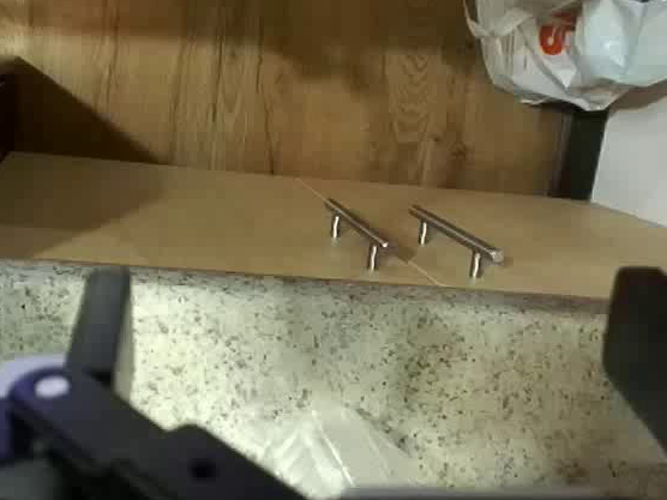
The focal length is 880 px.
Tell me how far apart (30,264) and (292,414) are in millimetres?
180

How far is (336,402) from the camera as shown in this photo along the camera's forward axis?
1.771 feet

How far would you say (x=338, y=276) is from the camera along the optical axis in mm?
609

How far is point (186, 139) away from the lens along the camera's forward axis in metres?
1.286

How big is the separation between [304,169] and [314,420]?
842 millimetres

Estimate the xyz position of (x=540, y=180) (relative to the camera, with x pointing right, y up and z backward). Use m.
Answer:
(0.319, 0.111, -1.437)

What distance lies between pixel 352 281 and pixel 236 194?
465 millimetres

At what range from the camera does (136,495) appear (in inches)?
3.48

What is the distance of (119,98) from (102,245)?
28.05 inches

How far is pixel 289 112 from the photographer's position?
51.78 inches

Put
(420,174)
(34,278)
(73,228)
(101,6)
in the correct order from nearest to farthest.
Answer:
(34,278) → (73,228) → (101,6) → (420,174)

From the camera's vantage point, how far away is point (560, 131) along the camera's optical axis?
1428 millimetres

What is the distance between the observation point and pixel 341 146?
134.4 cm

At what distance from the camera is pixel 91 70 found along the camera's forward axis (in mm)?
1235

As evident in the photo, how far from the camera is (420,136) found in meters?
1.371

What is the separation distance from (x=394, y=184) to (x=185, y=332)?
2.923 ft

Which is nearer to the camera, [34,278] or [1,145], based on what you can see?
[34,278]

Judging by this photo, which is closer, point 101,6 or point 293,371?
point 293,371

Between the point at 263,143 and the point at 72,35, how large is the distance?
12.63 inches

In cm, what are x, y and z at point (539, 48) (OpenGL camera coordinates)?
(26.5, 26.5, -119.2)

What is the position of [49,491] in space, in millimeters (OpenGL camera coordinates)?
(-36, -31, -110)

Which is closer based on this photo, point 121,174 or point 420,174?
point 121,174

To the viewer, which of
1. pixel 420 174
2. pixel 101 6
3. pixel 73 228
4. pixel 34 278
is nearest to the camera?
pixel 34 278
